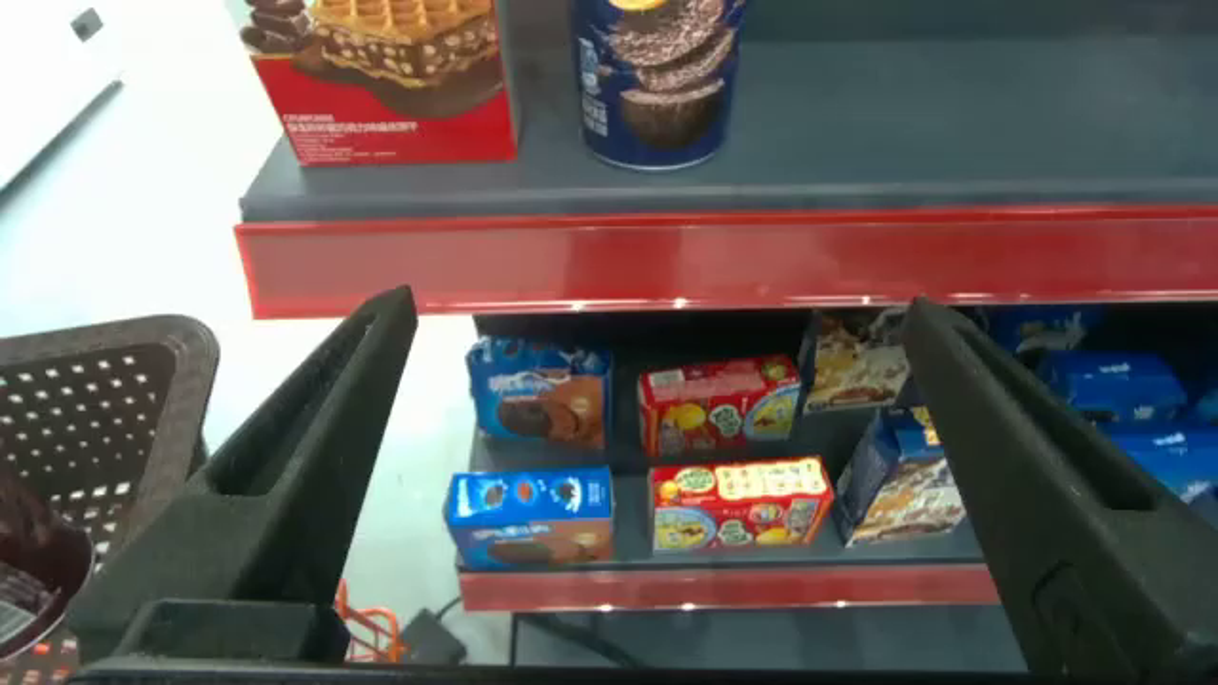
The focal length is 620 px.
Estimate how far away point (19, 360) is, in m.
0.277
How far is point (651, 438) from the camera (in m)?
0.633
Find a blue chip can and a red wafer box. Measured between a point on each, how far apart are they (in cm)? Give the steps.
Blue chip can: at (655, 77), depth ≈ 23.5 cm
Red wafer box: at (391, 77), depth ≈ 23.8 cm
Difference across the image ≈ 10.2 cm
Depth difference = 23.8 - 23.5 = 0.3 cm
Distance = √(difference across the image² + depth difference²) = √(10.2² + 0.3²) = 10.2 cm
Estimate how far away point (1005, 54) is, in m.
0.325
